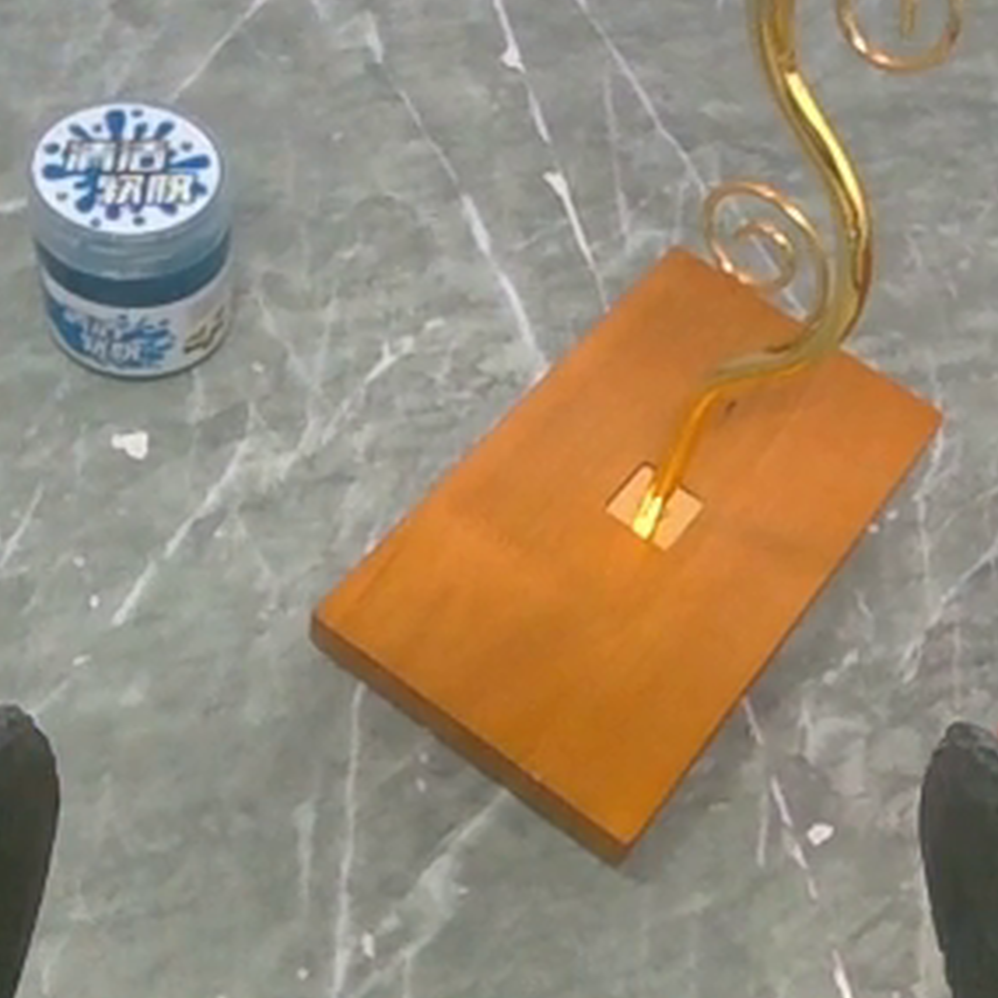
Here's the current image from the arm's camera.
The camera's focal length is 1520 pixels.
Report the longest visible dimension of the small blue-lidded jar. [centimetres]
It's 8.9cm long.
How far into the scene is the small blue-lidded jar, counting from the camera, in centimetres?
Maybe 47.6cm.
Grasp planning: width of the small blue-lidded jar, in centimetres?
It measures about 6.0cm.
